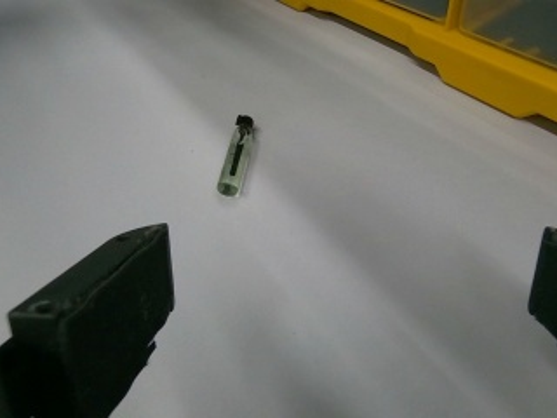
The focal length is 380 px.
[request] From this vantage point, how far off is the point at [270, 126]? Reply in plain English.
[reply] The range from the camera to the point at [270, 126] is 216mm.
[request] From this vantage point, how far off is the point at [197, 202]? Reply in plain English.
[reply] The range from the camera to the point at [197, 202] is 189mm.
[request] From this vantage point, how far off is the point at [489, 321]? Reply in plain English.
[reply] The range from the camera to the point at [489, 321] is 128mm.
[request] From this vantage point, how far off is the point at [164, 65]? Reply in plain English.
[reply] The range from the camera to the point at [164, 65] is 279mm.
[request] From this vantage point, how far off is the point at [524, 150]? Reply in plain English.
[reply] The range from the camera to the point at [524, 150] is 174mm.
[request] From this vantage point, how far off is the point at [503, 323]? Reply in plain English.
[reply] The range from the camera to the point at [503, 323] is 127mm.
